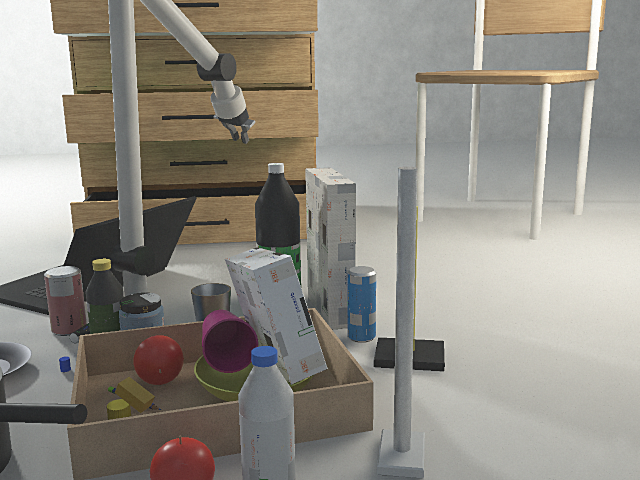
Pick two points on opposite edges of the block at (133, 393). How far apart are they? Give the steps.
Real size ≈ 5.4 cm
Edge pixels: (120, 383), (149, 405)
Size in the image = sqrt((149 - 120)^2 + (405 - 383)^2) = 36 px
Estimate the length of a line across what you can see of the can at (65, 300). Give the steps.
Real size ≈ 12.6 cm
Edge pixels: (61, 267), (70, 333)
Size in the image = sqrt((70 - 61)^2 + (333 - 267)^2) = 67 px
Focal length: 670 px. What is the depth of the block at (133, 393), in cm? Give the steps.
Depth = focal length * real size / size in the image = 670 * 5.4 / 36 = 100.5 cm
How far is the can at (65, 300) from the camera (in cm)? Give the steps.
Depth = focal length * real size / size in the image = 670 * 12.6 / 67 = 126.0 cm
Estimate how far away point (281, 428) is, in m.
0.78
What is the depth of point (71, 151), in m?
3.84
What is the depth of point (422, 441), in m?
0.90
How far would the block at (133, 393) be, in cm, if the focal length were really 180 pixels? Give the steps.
Depth = focal length * real size / size in the image = 180 * 5.4 / 36 = 27.0 cm
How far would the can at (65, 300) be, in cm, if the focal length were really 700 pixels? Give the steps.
Depth = focal length * real size / size in the image = 700 * 12.6 / 67 = 131.6 cm
